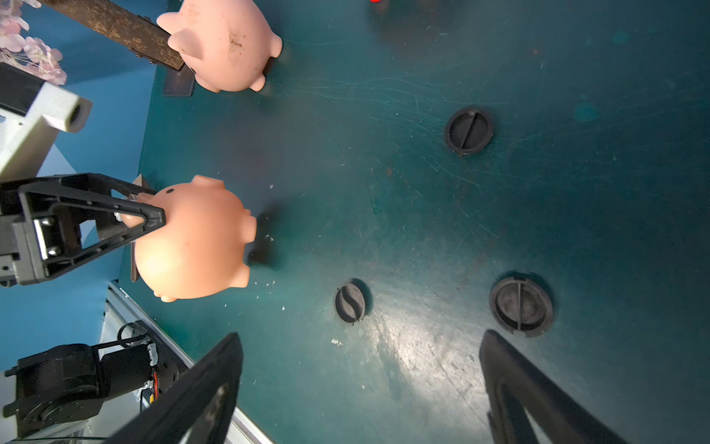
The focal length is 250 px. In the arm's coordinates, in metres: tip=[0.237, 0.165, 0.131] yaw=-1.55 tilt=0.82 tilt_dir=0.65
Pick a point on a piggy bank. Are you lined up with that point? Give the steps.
Piggy bank: pixel (190, 255)
Where the gripper would land if lowered vertically: (439, 300)
Gap right in the image: about -0.206 m
Gap up in the image: about 0.031 m
Image right, in the arm's axes = (cos(yaw), sin(yaw)) = (cos(-1.55), sin(-1.55)) = (0.021, -1.000)
Image up, in the arm's axes = (-sin(yaw), cos(yaw)) = (1.000, 0.021)
Move = gap right * image right + gap up * image up = -0.206 * (0.021, -1.000) + 0.031 * (1.000, 0.021) = (0.027, 0.207) m
Target = tip + move = (0.237, 0.165) + (0.027, 0.207) = (0.264, 0.372) m
Distance to move = sqrt(0.027^2 + 0.207^2) = 0.209 m
Lined up (within 0.02 m)? 0.209 >= 0.02, so no
